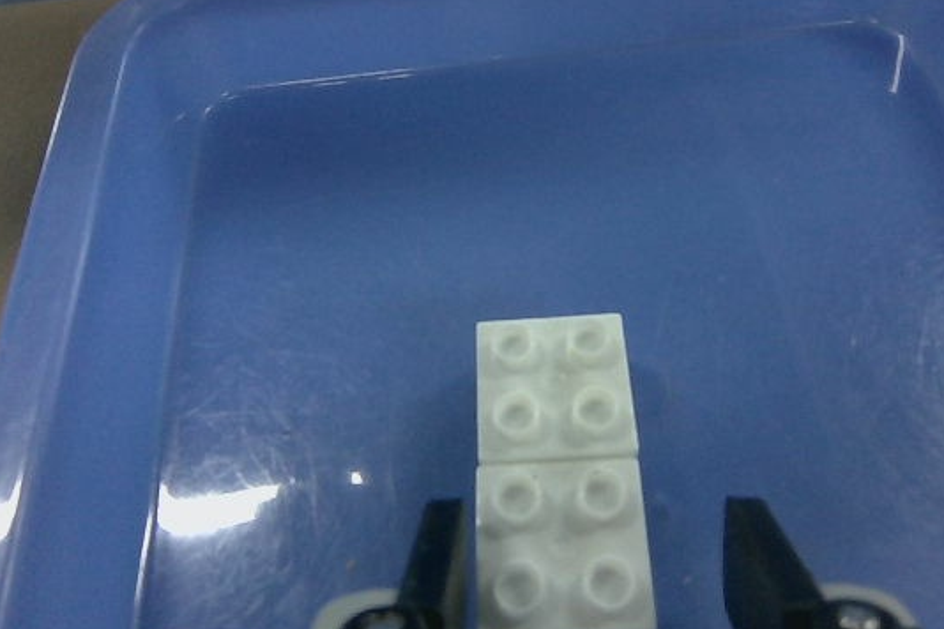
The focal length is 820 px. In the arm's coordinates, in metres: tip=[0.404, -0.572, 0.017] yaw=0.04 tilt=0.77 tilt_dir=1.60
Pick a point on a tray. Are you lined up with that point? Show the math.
Tray: pixel (320, 269)
Where the gripper would land if lowered vertically: (594, 544)
Gap right in the picture ≈ -0.067 m
Gap up in the picture ≈ 0.077 m
Picture right, in the arm's axes = (cos(yaw), sin(yaw)) = (cos(0.04), sin(0.04)) = (0.999, 0.040)
Picture up, in the arm's axes = (-sin(yaw), cos(yaw)) = (-0.040, 0.999)
Move = gap right × picture right + gap up × picture up = -0.067 × (0.999, 0.040) + 0.077 × (-0.040, 0.999) = (-0.070, 0.074) m
Target = tip + move = (0.404, -0.572) + (-0.070, 0.074) = (0.334, -0.498) m
Length of the move = √((-0.070)² + 0.074²) = 0.102 m
Lined up (within 0.02 m)? 0.102 ≥ 0.02, so no
